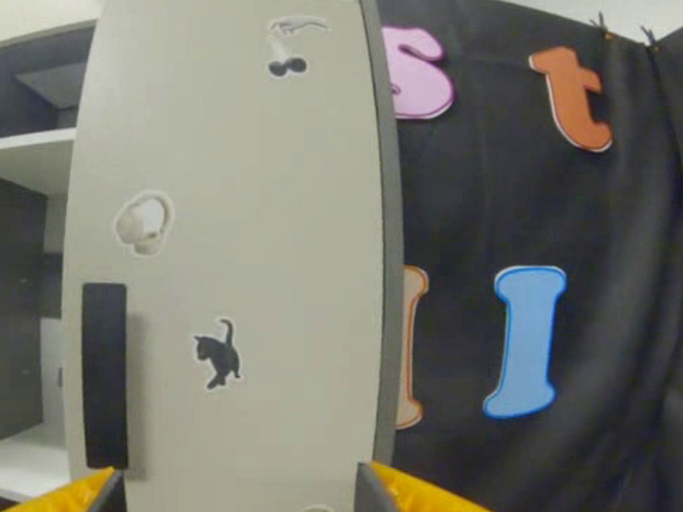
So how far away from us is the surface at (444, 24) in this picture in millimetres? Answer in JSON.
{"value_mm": 811}
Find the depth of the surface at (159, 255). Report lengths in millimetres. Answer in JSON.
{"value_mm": 336}
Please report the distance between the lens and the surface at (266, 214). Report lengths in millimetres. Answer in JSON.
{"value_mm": 360}
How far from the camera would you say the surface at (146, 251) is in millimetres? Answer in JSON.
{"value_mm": 333}
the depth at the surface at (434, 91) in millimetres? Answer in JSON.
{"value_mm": 788}
